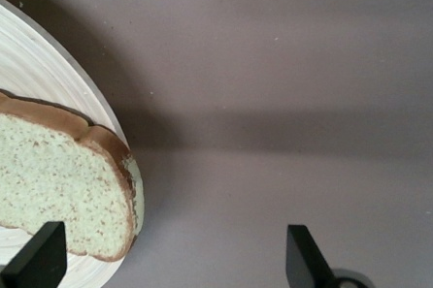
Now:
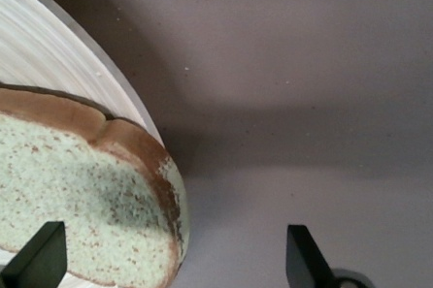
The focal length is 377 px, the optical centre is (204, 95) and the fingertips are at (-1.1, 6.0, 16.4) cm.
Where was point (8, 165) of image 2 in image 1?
[14, 155]
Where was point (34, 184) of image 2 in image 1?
[32, 171]
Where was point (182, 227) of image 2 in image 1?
[137, 205]
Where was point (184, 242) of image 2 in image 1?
[139, 217]
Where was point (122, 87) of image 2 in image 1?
[101, 103]
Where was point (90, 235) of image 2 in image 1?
[71, 211]
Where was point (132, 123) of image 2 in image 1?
[106, 129]
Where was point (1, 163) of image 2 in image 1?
[9, 153]
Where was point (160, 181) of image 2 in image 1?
[122, 170]
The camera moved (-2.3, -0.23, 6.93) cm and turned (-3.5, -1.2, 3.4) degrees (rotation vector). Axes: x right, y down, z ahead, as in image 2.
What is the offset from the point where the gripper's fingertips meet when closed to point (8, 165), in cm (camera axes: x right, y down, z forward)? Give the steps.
In image 1: (14, 155)
Lens distortion: small
Corrected for the turn = (14, 155) rotated by (3.5, 1.2, -3.4) degrees = (29, 142)
Parallax in y = 142 - 165 = -23 px
Pixels from centre = 142 - 95 = 47 px
Depth = (focal length * move down - pixels from centre * move ahead) / parallax = (377 * (-0.23) - 47 * 6.93) / (-23) = (-86.71 - 325.71) / (-23) = -412.42 / (-23) = 17.9 cm
Right of the camera ≈ -9.4 cm
Down from the camera ≈ 3.4 cm
Offset = (right, down, depth) - fingertips = (-9.4, 3.4, 17.9) - (-1.1, 6.0, 16.4) = (-8.3, -2.6, 1.5) cm
Would the fingertips close on that exact spot? no
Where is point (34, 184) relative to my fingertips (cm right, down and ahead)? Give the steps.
In image 1: (32, 171)
Lens distortion: small
Corrected for the turn = (32, 171) rotated by (3.5, 1.2, -3.4) degrees = (47, 156)
Parallax in y = 156 - 184 = -28 px
Pixels from centre = 156 - 95 = 61 px
Depth = (focal length * move down - pixels from centre * move ahead) / parallax = (377 * (-0.23) - 61 * 6.93) / (-28) = (-86.71 - 422.73) / (-28) = -509.44 / (-28) = 18.2 cm
Right of the camera = (x - centre x) * depth / focal length = (34 - 204) * 18.2 / 377 = -8.2 cm
Down from the camera = (y - centre y) * depth / focal length = (184 - 95) * 18.2 / 377 = 4.3 cm
Offset = (right, down, depth) - fingertips = (-8.2, 4.3, 18.2) - (-1.1, 6.0, 16.4) = (-7.1, -1.7, 1.8) cm
Would the fingertips close on that exact spot? no
